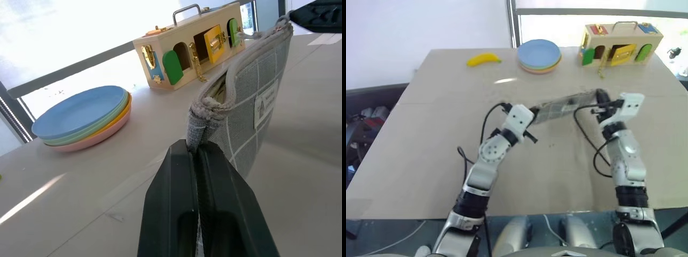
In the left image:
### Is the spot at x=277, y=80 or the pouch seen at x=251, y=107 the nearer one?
The pouch seen at x=251, y=107.

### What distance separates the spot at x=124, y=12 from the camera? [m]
0.768 m.

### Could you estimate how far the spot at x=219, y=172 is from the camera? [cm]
6.9 cm.

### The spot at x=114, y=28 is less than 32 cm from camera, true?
No.

